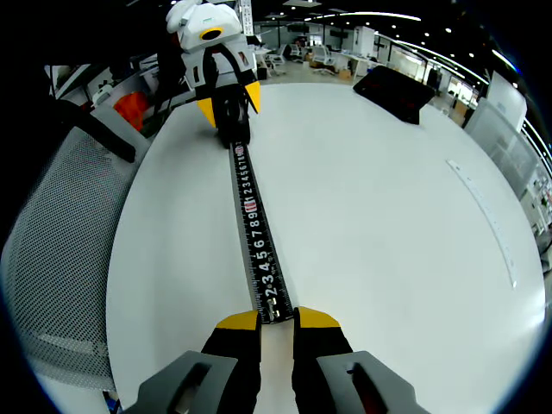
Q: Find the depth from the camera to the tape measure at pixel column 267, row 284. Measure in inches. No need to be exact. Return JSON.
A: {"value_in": 5}
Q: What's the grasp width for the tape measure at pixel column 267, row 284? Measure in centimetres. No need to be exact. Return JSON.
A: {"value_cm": 3}
